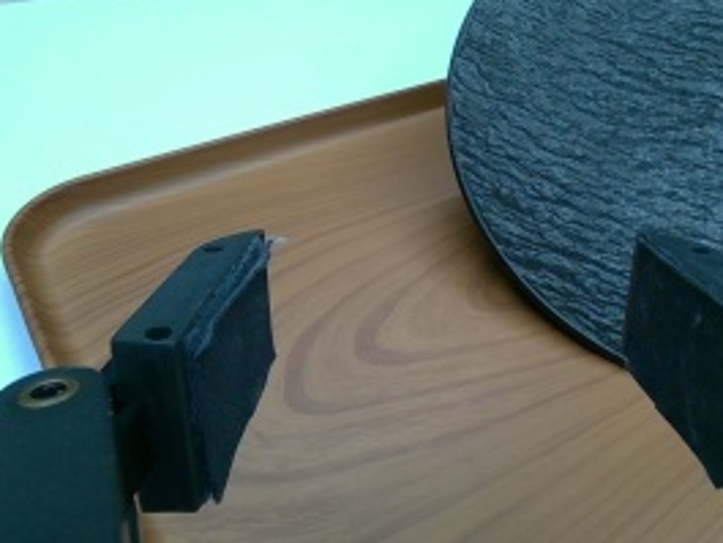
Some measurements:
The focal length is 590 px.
foreground pick, the tray at pixel 421,397 vs point 77,375 ... point 77,375
which nearer point 61,345 or point 716,255 ... point 716,255
point 36,315 depth from viewpoint ... 18.8cm
farthest of point 503,36 and point 587,446 ... point 503,36
viewer distance to point 244,91 ... 31.6cm
point 503,36 / the tray at pixel 421,397 distance ... 14.4cm
